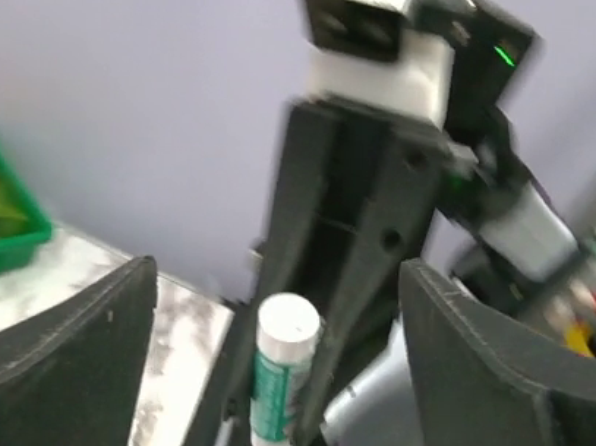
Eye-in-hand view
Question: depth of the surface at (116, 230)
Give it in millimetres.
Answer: 849 millimetres.

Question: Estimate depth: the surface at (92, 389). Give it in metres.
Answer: 0.106 metres.

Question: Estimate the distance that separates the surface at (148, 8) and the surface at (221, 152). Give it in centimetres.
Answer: 20.2 centimetres.

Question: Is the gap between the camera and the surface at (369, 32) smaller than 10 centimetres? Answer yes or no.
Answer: No.

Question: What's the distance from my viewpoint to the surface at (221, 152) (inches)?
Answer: 30.1 inches.

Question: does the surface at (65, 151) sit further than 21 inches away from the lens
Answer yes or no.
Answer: Yes.

